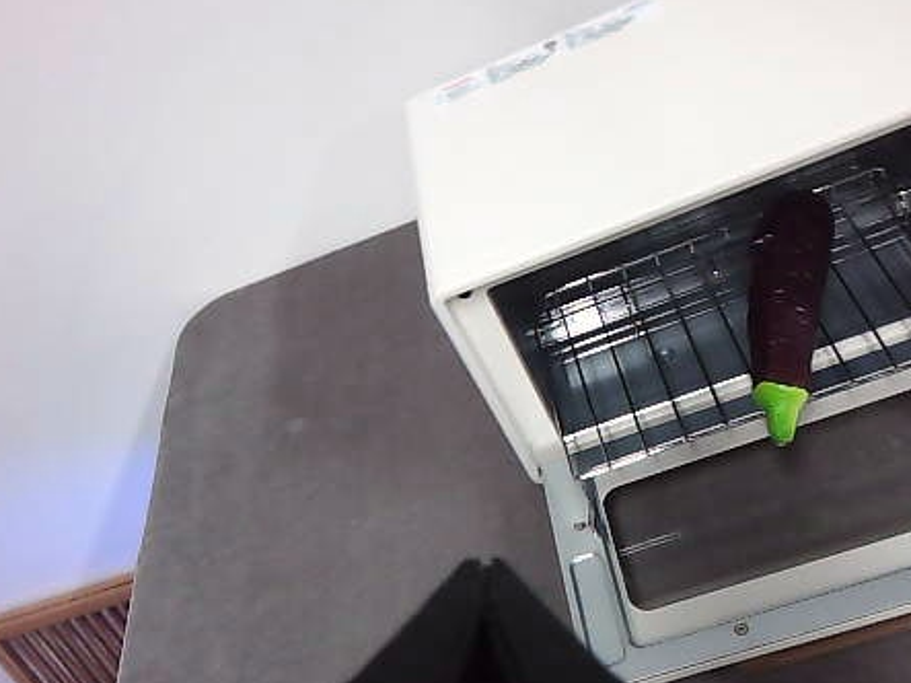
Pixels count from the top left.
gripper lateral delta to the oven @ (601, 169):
right by 0.06m
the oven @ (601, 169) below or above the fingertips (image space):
above
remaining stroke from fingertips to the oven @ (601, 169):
0.40m
